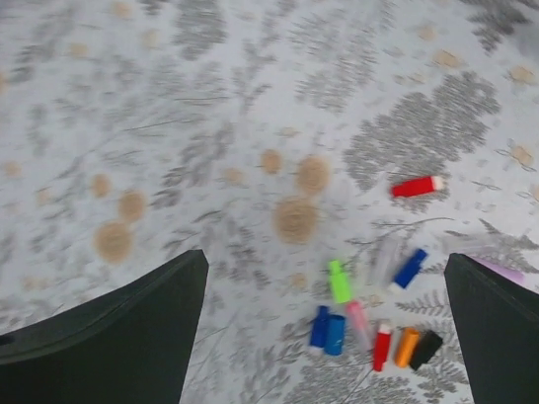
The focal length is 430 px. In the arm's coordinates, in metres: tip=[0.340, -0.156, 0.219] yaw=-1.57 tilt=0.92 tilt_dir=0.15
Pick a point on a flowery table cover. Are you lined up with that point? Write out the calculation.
Flowery table cover: at (196, 105)
Spot straight below the gripper: (378, 237)
Error right in the picture ≈ -0.162 m
Error up in the picture ≈ 0.117 m
Picture right, in the arm's axes = (cos(yaw), sin(yaw)) = (cos(-1.57), sin(-1.57)) = (0.001, -1.000)
Picture up, in the arm's axes = (-sin(yaw), cos(yaw)) = (1.000, 0.001)
Move = error right · picture right + error up · picture up = -0.162 · (0.001, -1.000) + 0.117 · (1.000, 0.001) = (0.117, 0.162) m
Goal = tip + move = (0.340, -0.156) + (0.117, 0.162) = (0.457, 0.006) m
Length of the move = √(0.117² + 0.162²) = 0.200 m
Lined up (within 0.02 m)? 0.200 ≥ 0.02, so no
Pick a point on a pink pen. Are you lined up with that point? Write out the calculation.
Pink pen: at (356, 314)
Spot straight below the gripper: (378, 237)
Error right in the picture ≈ -0.018 m
Error up in the picture ≈ -0.063 m
Picture right, in the arm's axes = (cos(yaw), sin(yaw)) = (cos(-1.57), sin(-1.57)) = (0.001, -1.000)
Picture up, in the arm's axes = (-sin(yaw), cos(yaw)) = (1.000, 0.001)
Move = error right · picture right + error up · picture up = -0.018 · (0.001, -1.000) + (-0.063) · (1.000, 0.001) = (-0.063, 0.018) m
Goal = tip + move = (0.340, -0.156) + (-0.063, 0.018) = (0.277, -0.138) m
Length of the move = √((-0.063)² + 0.018²) = 0.066 m
Lined up (within 0.02 m)? 0.066 ≥ 0.02, so no
